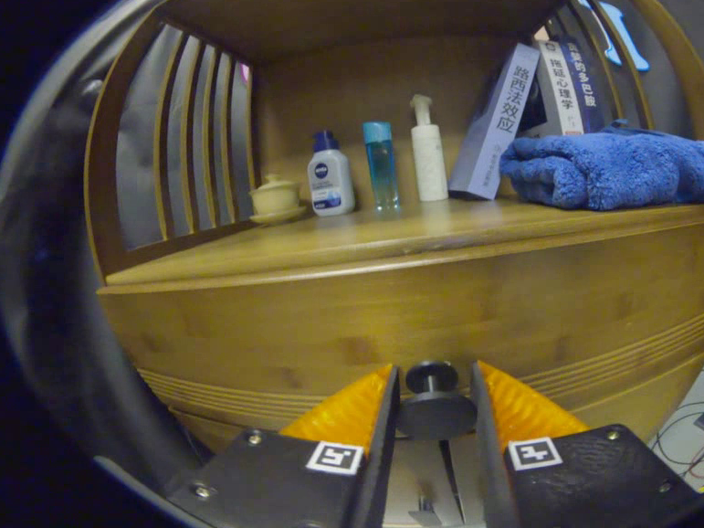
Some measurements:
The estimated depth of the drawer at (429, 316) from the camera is 0.152 metres.
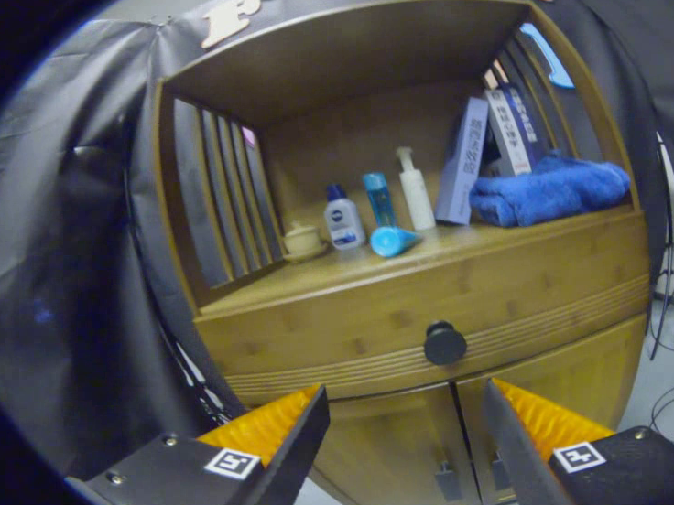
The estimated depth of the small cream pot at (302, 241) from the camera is 0.566 metres.
